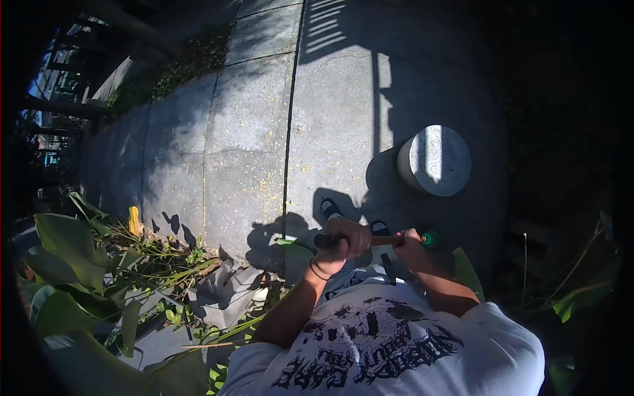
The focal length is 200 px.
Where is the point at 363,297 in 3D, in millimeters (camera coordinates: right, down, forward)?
(96, 198, 385)

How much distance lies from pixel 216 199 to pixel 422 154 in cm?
183.9

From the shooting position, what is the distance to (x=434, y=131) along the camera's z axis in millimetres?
927

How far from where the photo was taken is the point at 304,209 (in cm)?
149.7

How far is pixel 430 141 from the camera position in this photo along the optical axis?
0.935 meters

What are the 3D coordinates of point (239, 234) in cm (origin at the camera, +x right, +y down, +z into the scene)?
(-76.3, 31.0, 185.9)

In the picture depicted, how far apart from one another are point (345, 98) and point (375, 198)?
2.548ft

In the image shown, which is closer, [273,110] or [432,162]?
[432,162]

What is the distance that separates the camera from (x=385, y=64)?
1266 mm

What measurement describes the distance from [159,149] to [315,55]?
7.009 ft

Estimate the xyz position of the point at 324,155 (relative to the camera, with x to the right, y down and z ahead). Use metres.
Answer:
(0.051, -0.341, 1.452)

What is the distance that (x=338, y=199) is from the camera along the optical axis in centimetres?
145.5

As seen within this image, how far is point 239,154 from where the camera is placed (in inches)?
69.17

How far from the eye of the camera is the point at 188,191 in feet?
6.308

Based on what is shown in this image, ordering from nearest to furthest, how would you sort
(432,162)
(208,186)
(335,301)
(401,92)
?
(335,301), (432,162), (401,92), (208,186)

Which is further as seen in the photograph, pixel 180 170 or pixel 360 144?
pixel 180 170

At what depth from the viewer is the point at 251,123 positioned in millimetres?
1712

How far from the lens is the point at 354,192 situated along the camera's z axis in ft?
4.679

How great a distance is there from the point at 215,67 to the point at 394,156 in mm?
2072

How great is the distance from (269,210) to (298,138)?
678mm

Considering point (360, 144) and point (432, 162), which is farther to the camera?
point (360, 144)

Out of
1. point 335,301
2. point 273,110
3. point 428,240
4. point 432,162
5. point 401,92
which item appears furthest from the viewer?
point 273,110

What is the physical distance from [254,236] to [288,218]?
508 mm
